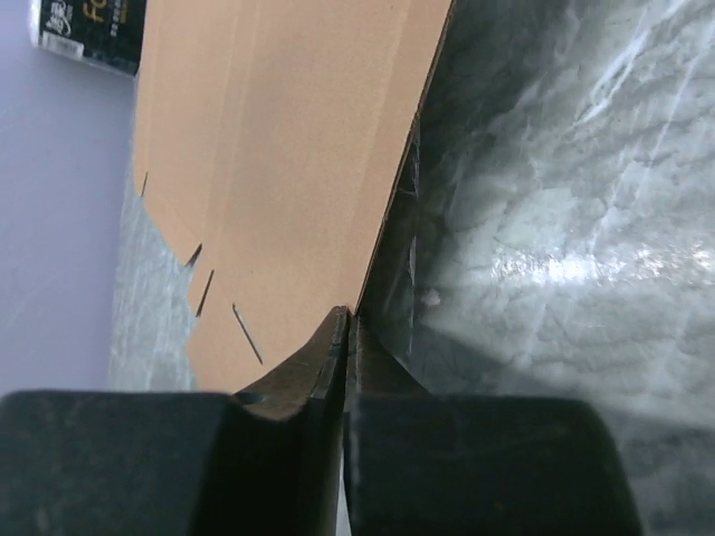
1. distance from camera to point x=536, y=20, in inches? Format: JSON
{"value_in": 4.8}
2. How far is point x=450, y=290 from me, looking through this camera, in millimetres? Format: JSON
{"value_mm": 136}
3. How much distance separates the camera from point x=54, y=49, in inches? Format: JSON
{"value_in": 19.0}
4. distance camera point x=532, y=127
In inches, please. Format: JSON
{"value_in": 4.7}
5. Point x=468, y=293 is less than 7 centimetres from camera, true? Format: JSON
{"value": false}
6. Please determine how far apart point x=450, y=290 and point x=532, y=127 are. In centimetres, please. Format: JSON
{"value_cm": 5.2}
